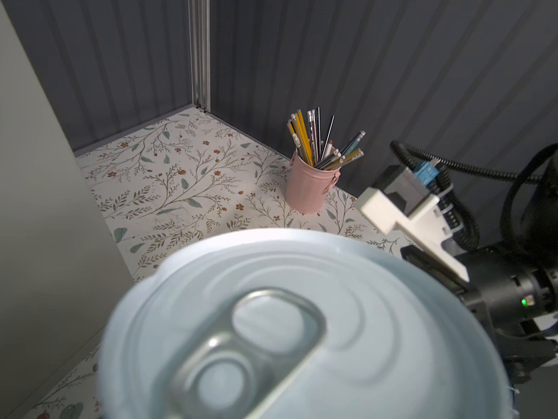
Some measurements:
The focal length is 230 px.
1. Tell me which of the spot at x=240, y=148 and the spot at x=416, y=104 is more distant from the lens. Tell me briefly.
My answer is the spot at x=240, y=148.
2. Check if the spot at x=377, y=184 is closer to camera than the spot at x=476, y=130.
Yes.
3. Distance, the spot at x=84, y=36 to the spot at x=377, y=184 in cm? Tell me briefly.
Roughly 57.1cm in a straight line.
